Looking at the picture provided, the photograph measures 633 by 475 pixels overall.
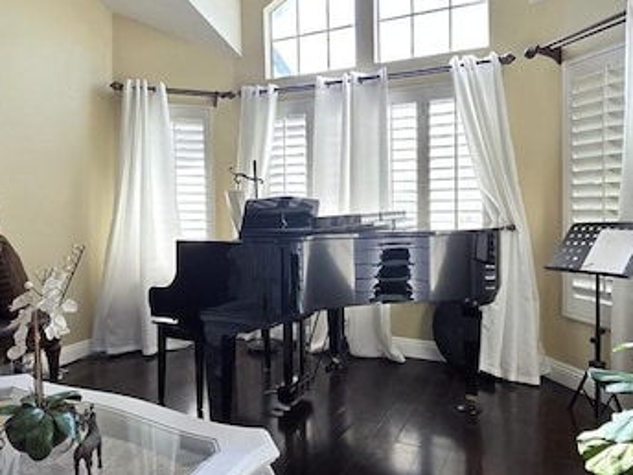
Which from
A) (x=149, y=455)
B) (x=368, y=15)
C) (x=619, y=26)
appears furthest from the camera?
(x=368, y=15)

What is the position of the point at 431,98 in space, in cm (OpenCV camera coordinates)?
(86, -104, 355)

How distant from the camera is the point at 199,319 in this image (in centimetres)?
261

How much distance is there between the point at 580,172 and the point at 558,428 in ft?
4.95

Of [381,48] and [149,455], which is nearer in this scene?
[149,455]

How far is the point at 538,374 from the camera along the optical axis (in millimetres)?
3163

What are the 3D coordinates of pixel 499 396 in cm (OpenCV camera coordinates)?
(111, 96, 297)

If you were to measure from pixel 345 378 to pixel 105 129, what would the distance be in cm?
279

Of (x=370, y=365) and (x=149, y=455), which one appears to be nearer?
(x=149, y=455)

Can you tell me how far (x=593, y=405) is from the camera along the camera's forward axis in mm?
2729

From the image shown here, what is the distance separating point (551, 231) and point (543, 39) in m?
1.27

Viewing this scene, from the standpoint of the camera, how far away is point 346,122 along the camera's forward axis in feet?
11.8

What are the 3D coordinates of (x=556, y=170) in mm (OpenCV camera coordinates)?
(1591, -453, 3168)

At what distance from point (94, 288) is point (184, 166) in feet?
4.10

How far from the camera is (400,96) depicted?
3.64 metres

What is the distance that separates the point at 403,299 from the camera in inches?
103

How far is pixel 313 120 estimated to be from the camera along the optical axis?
3791 millimetres

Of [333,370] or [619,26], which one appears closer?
[619,26]

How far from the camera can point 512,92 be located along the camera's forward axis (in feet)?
10.7

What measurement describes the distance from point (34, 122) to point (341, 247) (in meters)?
2.48

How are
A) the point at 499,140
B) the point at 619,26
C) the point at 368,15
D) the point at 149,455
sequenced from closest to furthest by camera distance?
the point at 149,455 < the point at 619,26 < the point at 499,140 < the point at 368,15

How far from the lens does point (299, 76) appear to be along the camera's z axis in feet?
13.1

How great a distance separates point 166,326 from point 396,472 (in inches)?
56.6
